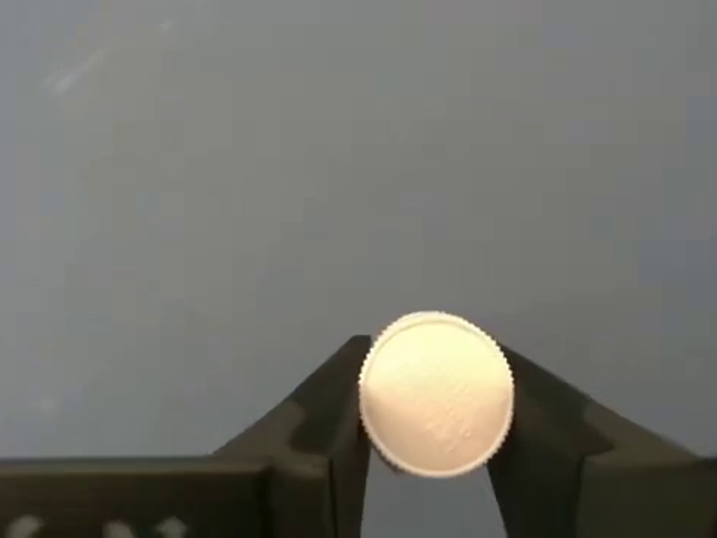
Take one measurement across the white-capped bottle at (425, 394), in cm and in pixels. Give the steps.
Physical span ≈ 2.5 cm
Endpoints: (359, 394), (514, 394)
Apparent span = 514 - 359 = 155 px
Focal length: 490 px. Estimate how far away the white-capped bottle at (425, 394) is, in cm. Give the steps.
Depth = focal length × physical span / apparent span = 490 × 2.5 / 155 = 7.9 cm
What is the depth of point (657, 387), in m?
0.148
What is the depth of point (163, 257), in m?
0.139
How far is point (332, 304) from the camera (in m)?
0.142
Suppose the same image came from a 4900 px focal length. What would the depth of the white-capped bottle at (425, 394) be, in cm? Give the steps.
Depth = focal length × physical span / apparent span = 4900 × 2.5 / 155 = 79.0 cm
